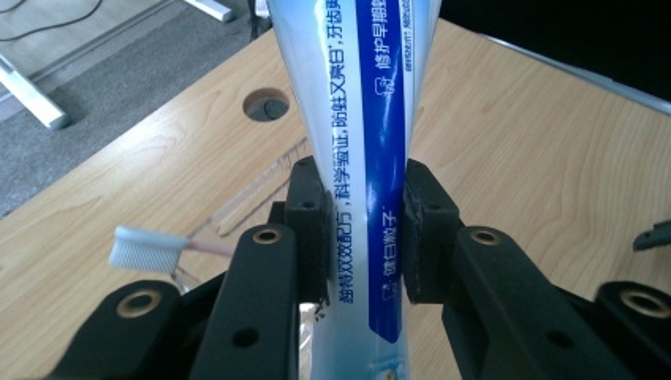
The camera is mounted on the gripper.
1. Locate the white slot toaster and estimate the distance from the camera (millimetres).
No white slot toaster in this image
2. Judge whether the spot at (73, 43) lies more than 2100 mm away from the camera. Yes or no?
No
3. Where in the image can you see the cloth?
Not in this picture
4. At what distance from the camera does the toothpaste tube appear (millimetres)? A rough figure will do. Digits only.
87
